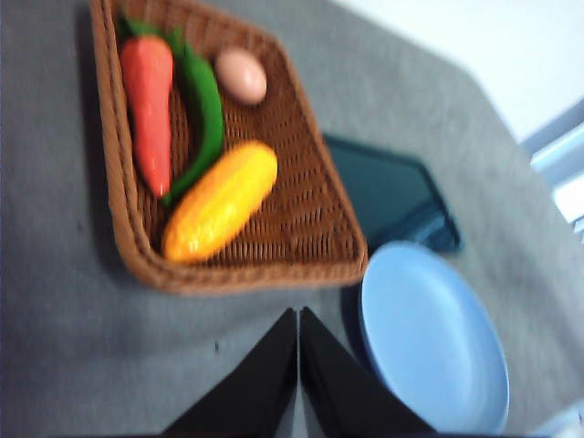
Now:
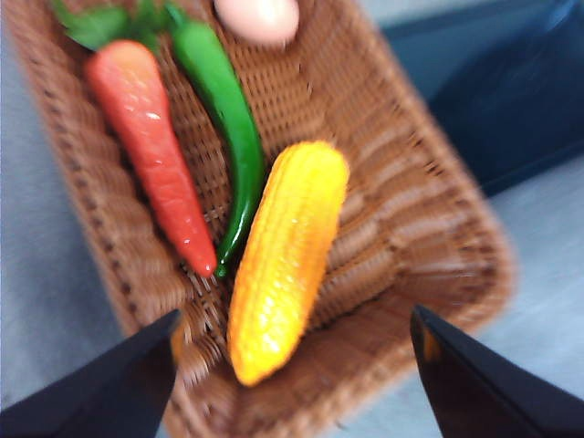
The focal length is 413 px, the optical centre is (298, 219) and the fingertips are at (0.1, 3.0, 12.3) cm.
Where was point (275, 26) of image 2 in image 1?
[251, 90]
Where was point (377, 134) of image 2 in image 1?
[298, 170]
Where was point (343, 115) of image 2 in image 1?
[278, 155]
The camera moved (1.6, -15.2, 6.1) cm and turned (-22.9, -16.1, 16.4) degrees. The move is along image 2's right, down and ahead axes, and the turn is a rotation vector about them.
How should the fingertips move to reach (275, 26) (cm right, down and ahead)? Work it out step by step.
In image 1: (251, 90)
Lens distortion: small
With the camera's turn undone = (251, 90) rotated by (22.9, 16.1, -16.4) degrees = (300, -120)
Disparity in y = -120 − 26 = -146 px
Pixels from centre = -120 − 219 = -339 px
Depth = (focal length × move down − pixels from centre × move ahead) / disparity = (413 × (-15.2) − (-339) × 6.1) / (-146) = (-6277.6 − (-2067.9)) / (-146) = -4209.7 / (-146) = 28.8 cm
Right of the camera ≈ -1.6 cm
Down from the camera ≈ -13.3 cm
Offset = (right, down, depth) − fingertips = (-1.6, -13.3, 28.8) − (0.1, 3.0, 12.3) = (-1.7, -16.3, 16.5) cm
Is that point where the fingertips would close? no
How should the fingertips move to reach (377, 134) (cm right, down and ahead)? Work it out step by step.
In image 1: (298, 170)
Lens distortion: small
With the camera's turn undone = (298, 170) rotated by (22.9, 16.1, -16.4) degrees = (382, -37)
Disparity in y = -37 − 134 = -171 px
Pixels from centre = -37 − 219 = -256 px
Depth = (focal length × move down − pixels from centre × move ahead) / disparity = (413 × (-15.2) − (-256) × 6.1) / (-171) = (-6277.6 − (-1561.6)) / (-171) = -4716 / (-171) = 27.6 cm
Right of the camera = (x − centre x) × depth / focal length = (377 − 298) × 27.6 / 413 = 5.3 cm
Down from the camera = (y − centre y) × depth / focal length = (134 − 219) × 27.6 / 413 = -5.7 cm
Offset = (right, down, depth) − fingertips = (5.3, -5.7, 27.6) − (0.1, 3.0, 12.3) = (5.2, -8.7, 15.3) cm
Is that point where the fingertips would close? no
